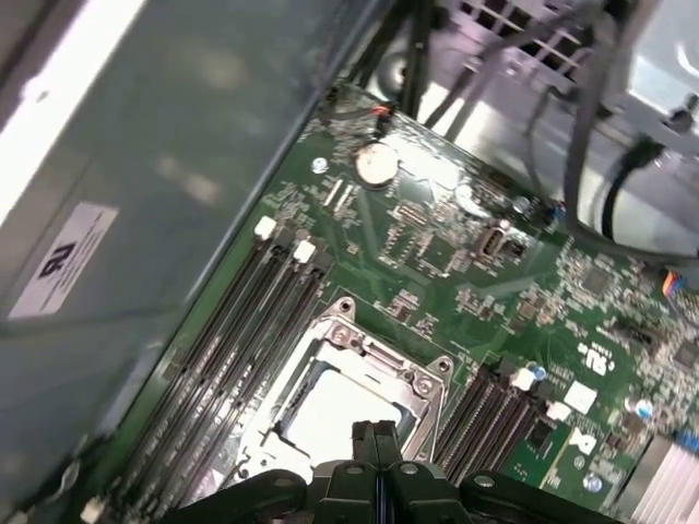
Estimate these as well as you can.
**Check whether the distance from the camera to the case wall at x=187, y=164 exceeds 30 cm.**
No

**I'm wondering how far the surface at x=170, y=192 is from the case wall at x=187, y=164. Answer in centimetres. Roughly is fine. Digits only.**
1

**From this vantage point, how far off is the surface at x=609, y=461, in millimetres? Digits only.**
212

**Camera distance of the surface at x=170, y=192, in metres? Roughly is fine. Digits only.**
0.13

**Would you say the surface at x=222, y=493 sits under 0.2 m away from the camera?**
Yes

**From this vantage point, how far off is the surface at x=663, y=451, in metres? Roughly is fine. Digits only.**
0.21

